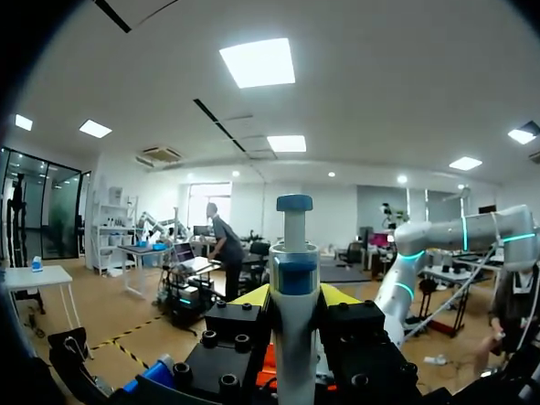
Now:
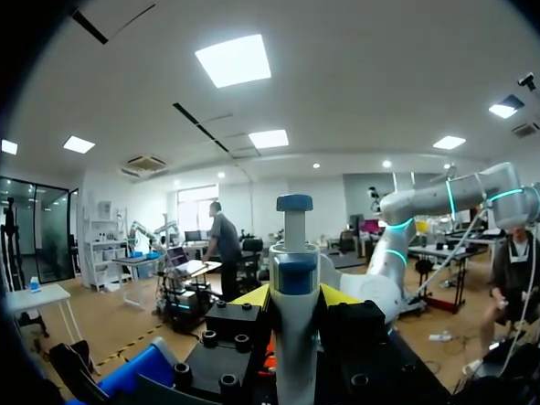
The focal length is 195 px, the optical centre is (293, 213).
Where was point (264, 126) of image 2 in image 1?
[283, 130]
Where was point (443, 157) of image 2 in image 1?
[458, 177]
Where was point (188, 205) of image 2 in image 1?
[200, 199]
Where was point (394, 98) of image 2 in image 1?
[415, 114]
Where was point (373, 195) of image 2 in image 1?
[385, 211]
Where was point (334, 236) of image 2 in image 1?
[342, 246]
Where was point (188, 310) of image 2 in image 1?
[189, 305]
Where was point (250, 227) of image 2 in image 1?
[260, 228]
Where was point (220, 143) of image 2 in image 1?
[238, 143]
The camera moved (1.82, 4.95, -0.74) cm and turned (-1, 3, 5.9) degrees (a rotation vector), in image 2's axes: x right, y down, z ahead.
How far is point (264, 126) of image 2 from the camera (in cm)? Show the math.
Same point in image 1: (283, 130)
Lens distortion: too large to triangulate
Depth: about 266.8 cm
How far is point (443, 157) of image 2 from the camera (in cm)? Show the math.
Same point in image 1: (458, 177)
Lens distortion: too large to triangulate
Depth: about 369.4 cm
